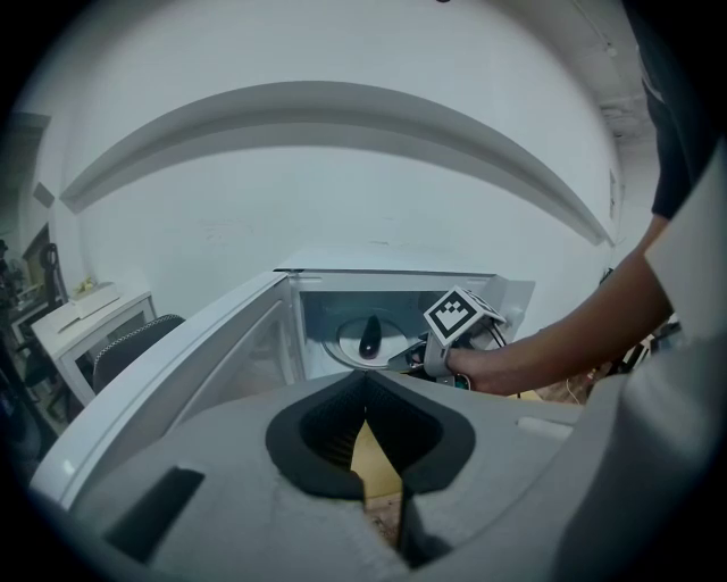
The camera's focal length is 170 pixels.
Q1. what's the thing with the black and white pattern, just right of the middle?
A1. a cube with fiducial markers

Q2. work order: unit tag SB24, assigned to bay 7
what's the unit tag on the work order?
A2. the unit tag is SB24.

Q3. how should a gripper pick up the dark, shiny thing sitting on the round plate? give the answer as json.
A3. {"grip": "gentle, around the middle", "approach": "from the front, through the open door", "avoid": "squeezing hard or tipping the plate"}

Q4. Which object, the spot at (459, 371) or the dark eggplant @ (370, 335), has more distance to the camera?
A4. The dark eggplant @ (370, 335).

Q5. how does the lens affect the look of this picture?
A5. it's a fisheye view, so straight lines bend and the corners go black.

